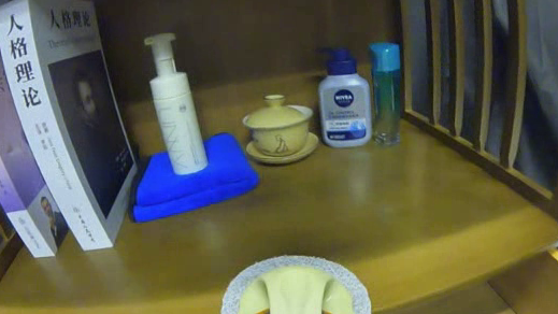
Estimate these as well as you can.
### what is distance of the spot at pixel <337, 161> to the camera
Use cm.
40.5 centimeters.

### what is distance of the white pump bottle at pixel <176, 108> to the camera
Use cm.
37.0 centimeters.

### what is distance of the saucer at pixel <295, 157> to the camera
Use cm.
39.9 centimeters.

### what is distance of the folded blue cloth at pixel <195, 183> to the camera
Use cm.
35.3 centimeters.

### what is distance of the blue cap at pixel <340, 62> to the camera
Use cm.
39.0 centimeters.

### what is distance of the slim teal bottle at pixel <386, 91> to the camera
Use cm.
39.5 centimeters.

